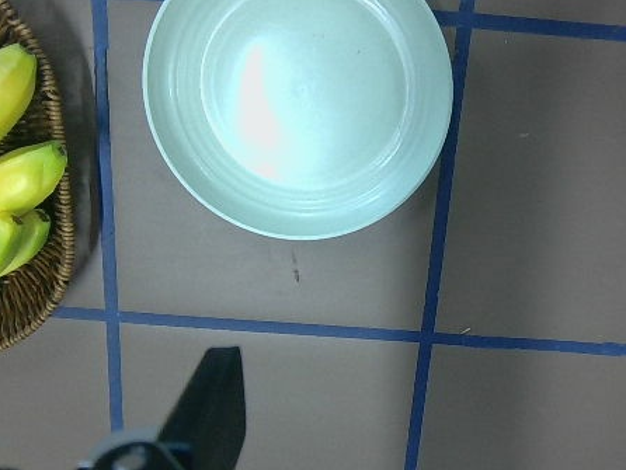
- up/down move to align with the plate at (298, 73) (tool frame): Up 62 mm.
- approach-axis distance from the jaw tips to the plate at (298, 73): 295 mm.
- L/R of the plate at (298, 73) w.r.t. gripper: Left.
